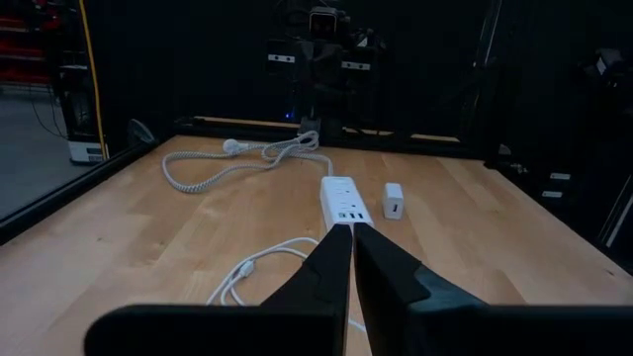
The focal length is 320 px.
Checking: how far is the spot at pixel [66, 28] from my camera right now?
about 212.4 cm

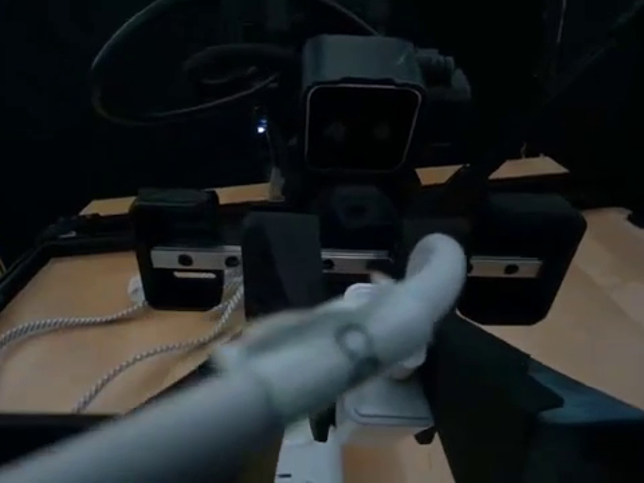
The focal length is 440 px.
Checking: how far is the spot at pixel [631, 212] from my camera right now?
about 54.1 cm

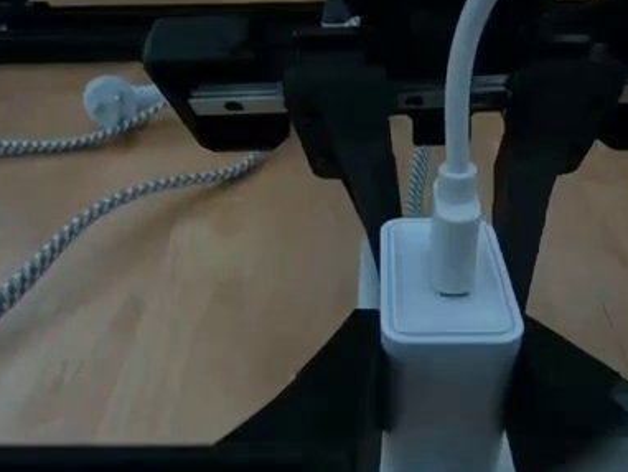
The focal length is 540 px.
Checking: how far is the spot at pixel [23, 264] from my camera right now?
about 25.7 cm

